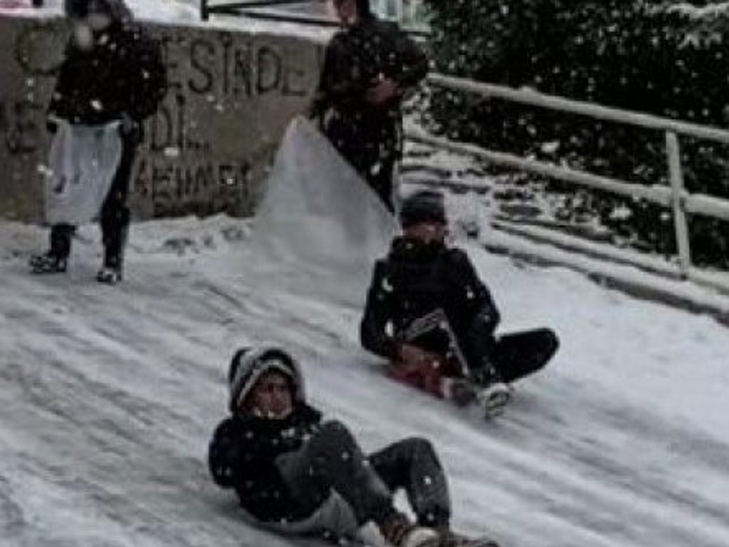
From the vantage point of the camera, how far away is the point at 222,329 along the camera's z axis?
8.01 meters

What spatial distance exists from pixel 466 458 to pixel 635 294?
12.4 ft

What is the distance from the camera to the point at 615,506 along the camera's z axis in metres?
6.26

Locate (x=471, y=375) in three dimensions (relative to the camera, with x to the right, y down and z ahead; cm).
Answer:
(45, 44, 734)

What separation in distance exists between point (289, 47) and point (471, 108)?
12.0 feet

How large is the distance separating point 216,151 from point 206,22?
93cm

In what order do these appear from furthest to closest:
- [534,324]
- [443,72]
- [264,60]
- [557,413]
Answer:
[443,72] → [264,60] → [534,324] → [557,413]

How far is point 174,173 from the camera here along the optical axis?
10.4 m

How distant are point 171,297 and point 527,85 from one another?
6.57 meters

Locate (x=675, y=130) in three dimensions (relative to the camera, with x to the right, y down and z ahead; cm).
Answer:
(186, -87, 1040)

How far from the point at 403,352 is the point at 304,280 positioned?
188 cm

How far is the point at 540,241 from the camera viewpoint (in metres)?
11.2

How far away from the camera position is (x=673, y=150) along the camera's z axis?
10.3 metres

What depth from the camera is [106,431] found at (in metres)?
6.10

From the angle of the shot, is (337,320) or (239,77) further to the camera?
(239,77)

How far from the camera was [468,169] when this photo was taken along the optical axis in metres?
13.5

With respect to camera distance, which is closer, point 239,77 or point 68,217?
point 68,217

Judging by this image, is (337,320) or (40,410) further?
(337,320)

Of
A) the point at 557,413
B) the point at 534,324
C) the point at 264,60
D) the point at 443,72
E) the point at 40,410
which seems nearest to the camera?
the point at 40,410

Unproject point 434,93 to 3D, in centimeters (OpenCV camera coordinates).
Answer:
(60, -156, 1460)

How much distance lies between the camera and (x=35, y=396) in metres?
6.34

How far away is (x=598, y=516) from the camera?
612 centimetres

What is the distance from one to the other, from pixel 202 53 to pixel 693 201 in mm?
3117
